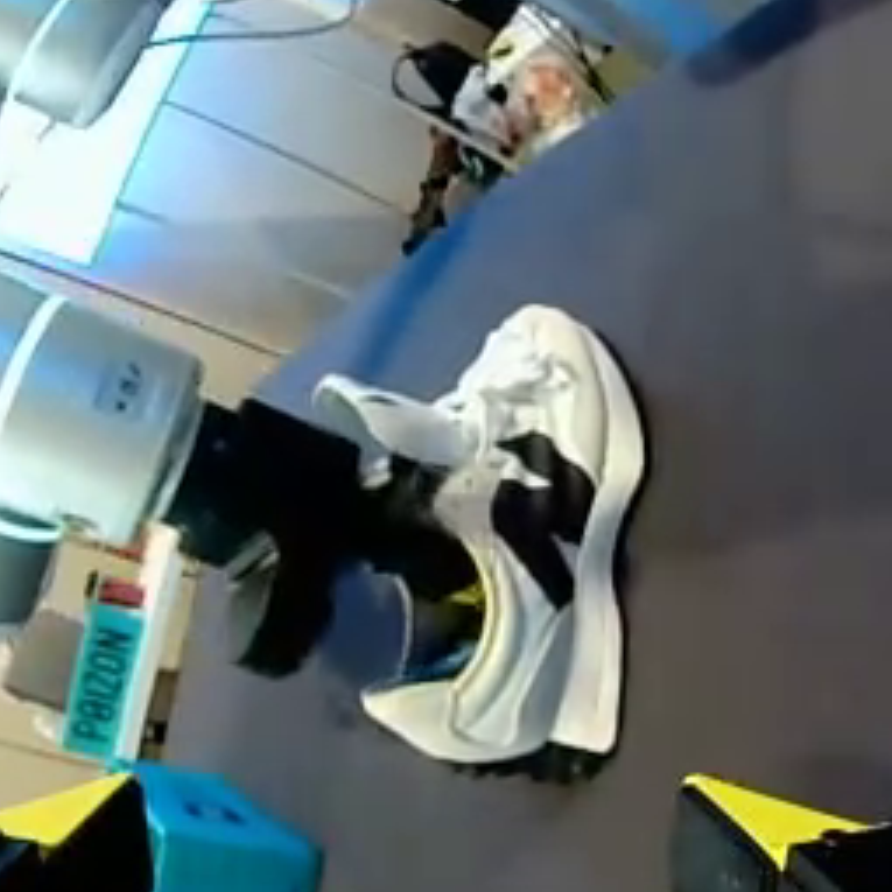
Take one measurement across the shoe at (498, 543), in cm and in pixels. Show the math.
True span: about 20.8 cm
Endpoints: (472, 370), (531, 754)
Apparent span = sqrt((531 - 472)^2 + (754 - 370)^2) = 389 px
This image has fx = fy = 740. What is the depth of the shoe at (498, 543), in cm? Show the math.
Distance = focal length * true span / apparent span = 740 * 20.8 / 389 = 39.6 cm
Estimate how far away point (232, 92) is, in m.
2.40
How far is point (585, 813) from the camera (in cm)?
36.1
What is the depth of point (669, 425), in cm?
39.7
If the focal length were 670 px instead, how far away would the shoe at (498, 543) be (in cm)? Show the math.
Distance = focal length * true span / apparent span = 670 * 20.8 / 389 = 35.8 cm
